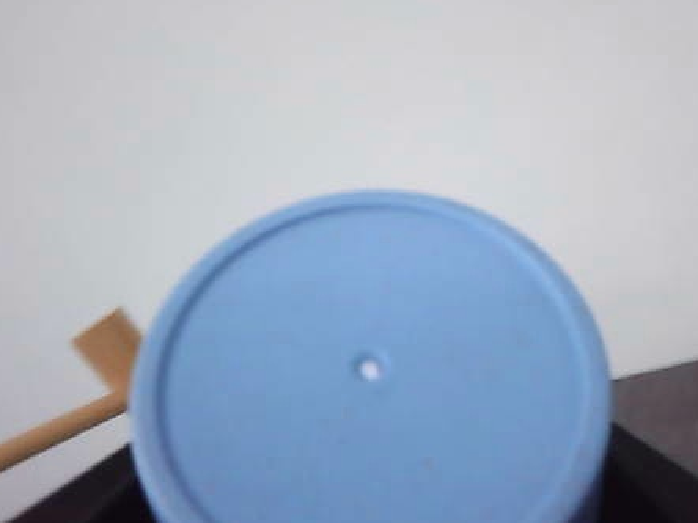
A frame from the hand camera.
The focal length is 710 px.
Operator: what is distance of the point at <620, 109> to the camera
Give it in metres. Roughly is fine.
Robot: That's 0.56 metres.
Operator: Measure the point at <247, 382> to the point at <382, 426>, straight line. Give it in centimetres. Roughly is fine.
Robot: Best guess: 2 centimetres.
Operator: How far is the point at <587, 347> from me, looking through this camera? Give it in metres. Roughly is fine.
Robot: 0.08 metres, roughly.
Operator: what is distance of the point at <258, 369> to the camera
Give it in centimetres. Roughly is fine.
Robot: 9 centimetres, roughly.
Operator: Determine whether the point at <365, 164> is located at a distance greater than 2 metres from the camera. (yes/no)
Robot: No.
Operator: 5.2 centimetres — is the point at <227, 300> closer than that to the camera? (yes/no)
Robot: No.
